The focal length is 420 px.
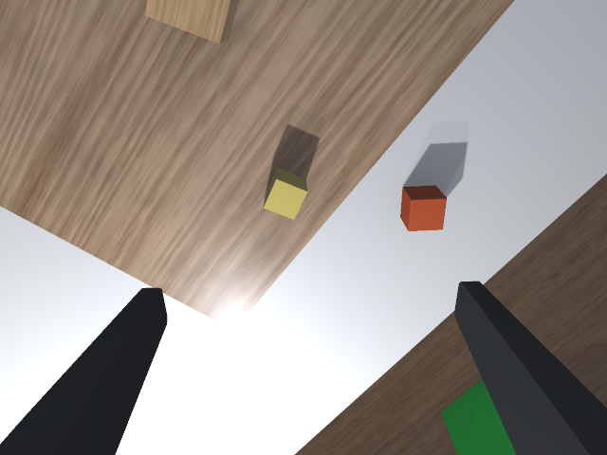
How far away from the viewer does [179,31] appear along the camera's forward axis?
28.6 cm

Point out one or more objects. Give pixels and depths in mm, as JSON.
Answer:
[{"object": "cube", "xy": [423, 208], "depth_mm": 323}, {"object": "block", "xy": [285, 193], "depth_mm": 315}]

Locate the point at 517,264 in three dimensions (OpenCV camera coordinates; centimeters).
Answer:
(72.5, 12.7, 142.6)

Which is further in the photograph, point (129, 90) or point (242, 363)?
point (242, 363)

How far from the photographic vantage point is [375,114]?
12.46 inches

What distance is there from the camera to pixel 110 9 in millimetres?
279

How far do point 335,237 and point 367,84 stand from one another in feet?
0.418

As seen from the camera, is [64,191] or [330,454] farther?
[330,454]

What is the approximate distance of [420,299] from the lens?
39.6cm

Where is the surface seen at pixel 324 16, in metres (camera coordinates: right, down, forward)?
(0.014, -0.143, 0.285)

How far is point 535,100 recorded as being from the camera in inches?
12.47

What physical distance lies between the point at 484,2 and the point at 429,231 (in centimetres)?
17.6

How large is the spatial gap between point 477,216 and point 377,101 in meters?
0.134

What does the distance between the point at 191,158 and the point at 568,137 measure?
0.296m

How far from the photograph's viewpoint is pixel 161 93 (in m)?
0.304

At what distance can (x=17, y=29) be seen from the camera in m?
0.282

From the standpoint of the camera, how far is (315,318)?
0.402m
